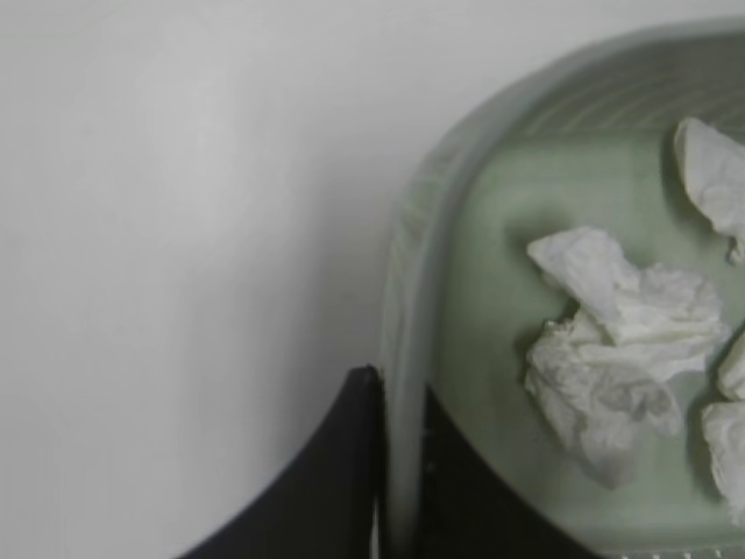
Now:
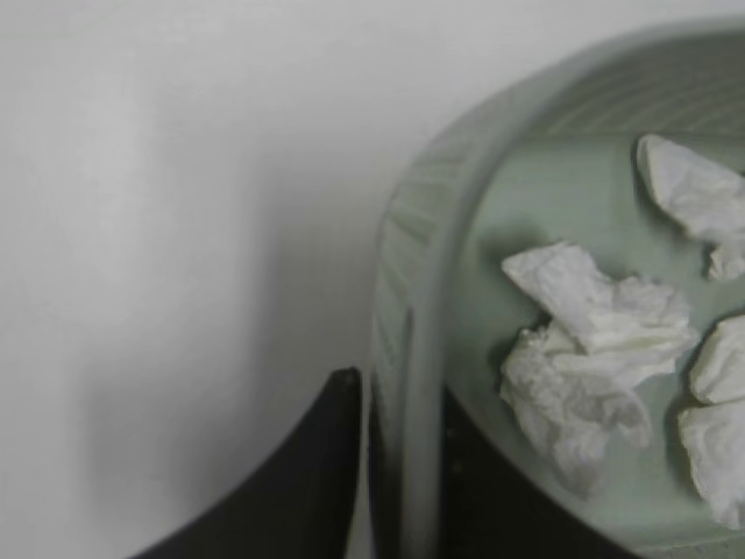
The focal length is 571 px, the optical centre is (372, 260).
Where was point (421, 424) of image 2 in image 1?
on the gripper
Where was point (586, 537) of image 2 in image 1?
on the gripper
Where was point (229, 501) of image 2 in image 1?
on the gripper
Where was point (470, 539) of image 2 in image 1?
on the gripper
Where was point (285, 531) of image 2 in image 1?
on the gripper
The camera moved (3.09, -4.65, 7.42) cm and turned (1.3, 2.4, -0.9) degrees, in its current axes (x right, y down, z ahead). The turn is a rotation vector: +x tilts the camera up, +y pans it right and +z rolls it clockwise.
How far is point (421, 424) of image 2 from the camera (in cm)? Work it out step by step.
In image 1: it moves with the camera, so can't triangulate
Depth by eye ~ 9.6 cm
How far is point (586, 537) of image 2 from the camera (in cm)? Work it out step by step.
In image 1: it moves with the camera, so can't triangulate
Depth by eye ~ 6.5 cm
